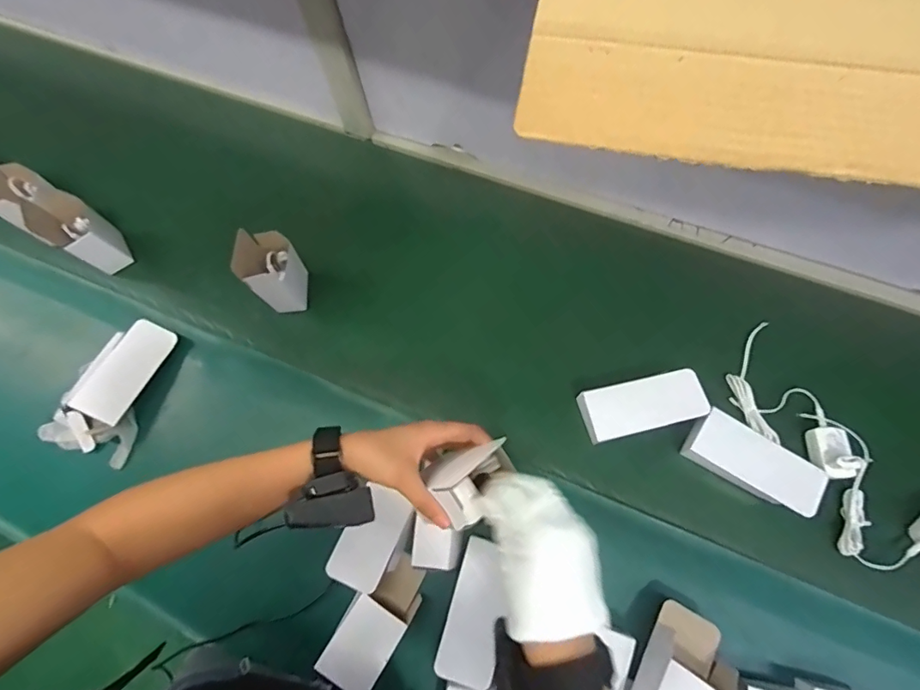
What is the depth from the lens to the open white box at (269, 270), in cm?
66.5
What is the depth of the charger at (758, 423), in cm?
60.4
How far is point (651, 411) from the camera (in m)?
0.584
